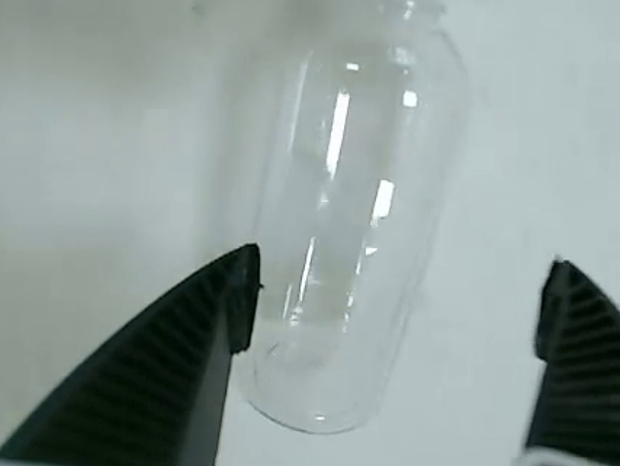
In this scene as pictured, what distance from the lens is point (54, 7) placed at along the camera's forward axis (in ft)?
0.52

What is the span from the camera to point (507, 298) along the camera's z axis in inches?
7.89

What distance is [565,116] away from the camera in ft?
0.59

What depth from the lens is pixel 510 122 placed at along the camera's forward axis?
7.02 inches

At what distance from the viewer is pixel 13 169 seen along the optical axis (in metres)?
0.17

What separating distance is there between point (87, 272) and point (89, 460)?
0.355 feet

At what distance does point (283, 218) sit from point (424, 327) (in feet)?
0.19

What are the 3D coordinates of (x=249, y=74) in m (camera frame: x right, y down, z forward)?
(-0.016, -0.041, 0.167)

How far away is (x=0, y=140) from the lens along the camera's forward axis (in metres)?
0.17

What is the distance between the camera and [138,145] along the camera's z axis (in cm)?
17.2

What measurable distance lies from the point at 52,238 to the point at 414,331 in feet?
0.36

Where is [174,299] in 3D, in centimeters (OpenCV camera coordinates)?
(-2.4, 1.2, 11.7)

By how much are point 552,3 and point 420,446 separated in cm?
14.3

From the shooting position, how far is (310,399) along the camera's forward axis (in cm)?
20.8

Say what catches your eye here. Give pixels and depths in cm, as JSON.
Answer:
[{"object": "table", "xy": [19, 28], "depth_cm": 15.8}, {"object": "uncapped bottle", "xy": [359, 218], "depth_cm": 18.4}]
